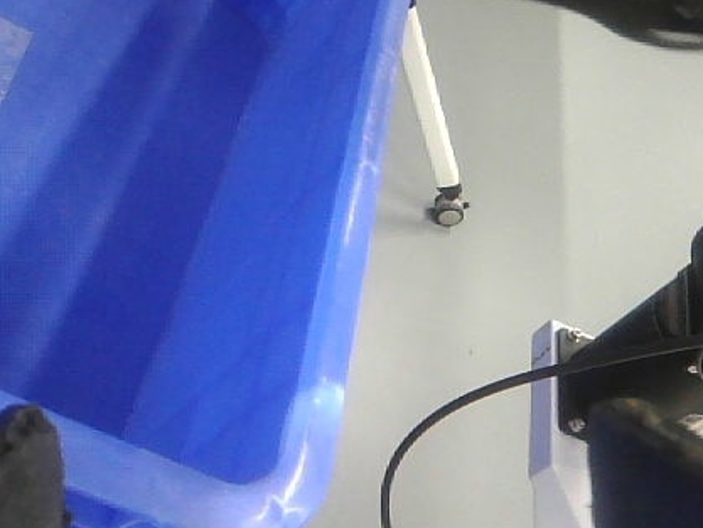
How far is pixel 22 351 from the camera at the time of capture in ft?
1.169

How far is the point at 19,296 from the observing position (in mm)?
369

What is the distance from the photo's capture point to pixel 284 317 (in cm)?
26.2

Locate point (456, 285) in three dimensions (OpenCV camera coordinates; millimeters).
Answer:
(166, 35, 1320)

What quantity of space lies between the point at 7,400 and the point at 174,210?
272 millimetres

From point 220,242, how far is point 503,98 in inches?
54.76

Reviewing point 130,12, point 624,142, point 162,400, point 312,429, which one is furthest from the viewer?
point 624,142

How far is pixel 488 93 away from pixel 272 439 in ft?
5.095

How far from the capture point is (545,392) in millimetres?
527

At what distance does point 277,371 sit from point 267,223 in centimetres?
11.0

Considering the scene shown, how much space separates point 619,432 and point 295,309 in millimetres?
165

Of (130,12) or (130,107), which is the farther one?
(130,12)

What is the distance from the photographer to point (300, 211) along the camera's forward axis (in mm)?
304

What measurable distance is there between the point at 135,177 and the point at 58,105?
56mm

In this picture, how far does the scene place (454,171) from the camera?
145.0cm

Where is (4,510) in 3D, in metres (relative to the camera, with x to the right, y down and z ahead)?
(-0.041, 0.029, 0.096)

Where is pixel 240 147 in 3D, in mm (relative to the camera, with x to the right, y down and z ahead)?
(-65, -67, 478)

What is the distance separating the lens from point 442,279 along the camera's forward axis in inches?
51.72

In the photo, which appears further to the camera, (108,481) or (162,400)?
(162,400)

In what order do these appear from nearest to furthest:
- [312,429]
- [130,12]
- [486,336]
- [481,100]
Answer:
[312,429] < [130,12] < [486,336] < [481,100]

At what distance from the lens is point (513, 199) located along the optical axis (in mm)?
1519

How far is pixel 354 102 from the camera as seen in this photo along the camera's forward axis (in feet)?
1.017
